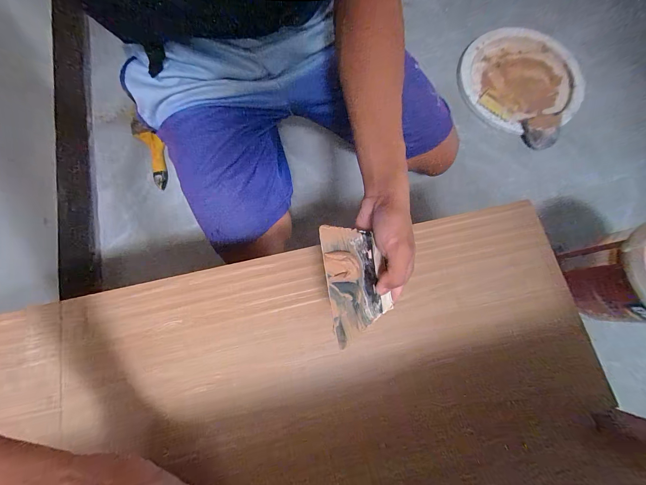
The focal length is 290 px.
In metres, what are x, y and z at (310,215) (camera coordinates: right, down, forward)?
(-0.030, -0.065, 0.692)

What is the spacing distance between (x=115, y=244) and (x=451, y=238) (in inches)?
26.96

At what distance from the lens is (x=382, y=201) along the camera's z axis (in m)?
0.30

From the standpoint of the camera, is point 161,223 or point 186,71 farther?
point 161,223

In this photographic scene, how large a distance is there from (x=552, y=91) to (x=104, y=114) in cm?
109.2

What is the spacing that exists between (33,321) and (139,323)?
11.5cm

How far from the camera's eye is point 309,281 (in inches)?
13.73

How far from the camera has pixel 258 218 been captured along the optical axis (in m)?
0.49

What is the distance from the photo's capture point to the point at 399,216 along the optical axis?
0.938 feet

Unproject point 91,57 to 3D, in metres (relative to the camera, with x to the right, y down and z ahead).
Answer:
(-0.579, -0.461, 0.720)

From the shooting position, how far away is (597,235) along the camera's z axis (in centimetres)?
52.4

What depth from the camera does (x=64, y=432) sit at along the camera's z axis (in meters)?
0.31

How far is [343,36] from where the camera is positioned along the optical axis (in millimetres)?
345

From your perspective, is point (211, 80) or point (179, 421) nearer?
point (179, 421)

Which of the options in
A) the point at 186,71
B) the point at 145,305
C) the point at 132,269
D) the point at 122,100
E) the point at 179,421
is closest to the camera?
the point at 179,421

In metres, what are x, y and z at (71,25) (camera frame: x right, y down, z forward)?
(-0.606, -0.522, 0.695)

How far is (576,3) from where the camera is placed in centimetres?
76.4

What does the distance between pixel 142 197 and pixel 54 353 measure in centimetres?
42.7

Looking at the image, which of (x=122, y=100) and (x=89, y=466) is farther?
(x=122, y=100)

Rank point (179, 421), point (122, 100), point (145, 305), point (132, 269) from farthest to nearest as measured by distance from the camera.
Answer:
1. point (122, 100)
2. point (132, 269)
3. point (145, 305)
4. point (179, 421)

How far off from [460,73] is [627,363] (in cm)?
81.9

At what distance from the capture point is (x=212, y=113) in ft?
1.42

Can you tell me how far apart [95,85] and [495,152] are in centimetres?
98.6
